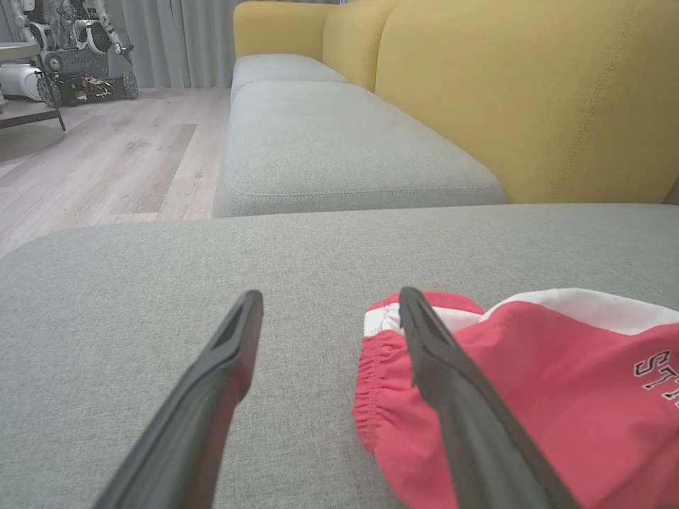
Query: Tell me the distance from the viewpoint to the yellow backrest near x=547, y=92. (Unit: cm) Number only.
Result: 63.3
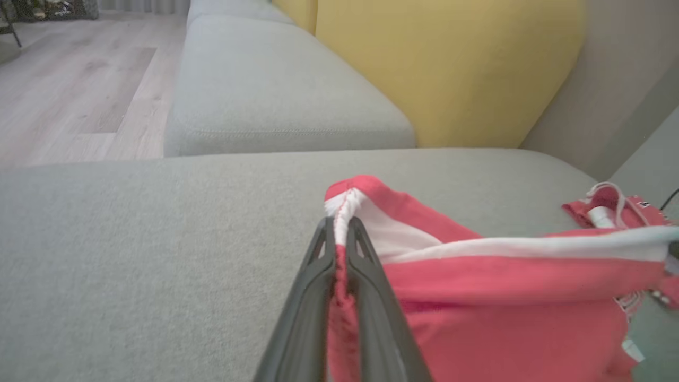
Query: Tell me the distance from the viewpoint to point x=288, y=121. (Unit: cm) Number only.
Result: 52.1
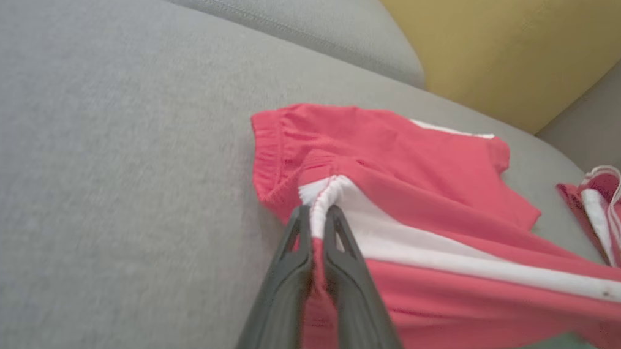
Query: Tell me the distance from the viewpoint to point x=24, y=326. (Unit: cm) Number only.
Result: 11.5
